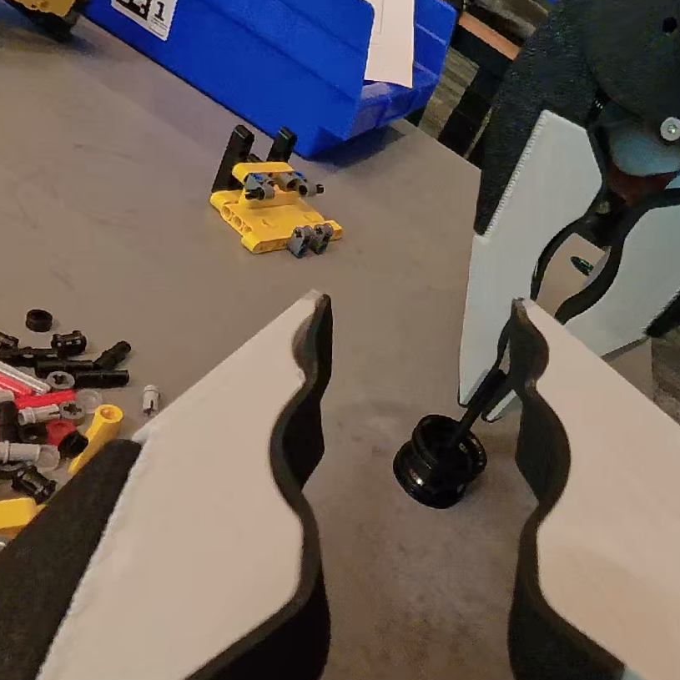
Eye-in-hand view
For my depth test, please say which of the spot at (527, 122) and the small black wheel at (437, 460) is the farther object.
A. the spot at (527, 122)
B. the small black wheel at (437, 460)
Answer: B
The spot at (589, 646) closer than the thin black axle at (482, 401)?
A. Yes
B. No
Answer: A
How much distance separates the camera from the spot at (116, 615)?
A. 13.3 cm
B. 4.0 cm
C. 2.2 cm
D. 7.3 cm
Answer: D
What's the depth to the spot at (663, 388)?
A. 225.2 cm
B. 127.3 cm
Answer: A
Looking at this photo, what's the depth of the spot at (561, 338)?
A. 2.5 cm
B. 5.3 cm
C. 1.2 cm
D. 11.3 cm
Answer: D
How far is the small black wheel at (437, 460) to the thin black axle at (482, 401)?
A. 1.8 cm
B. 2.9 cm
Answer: B
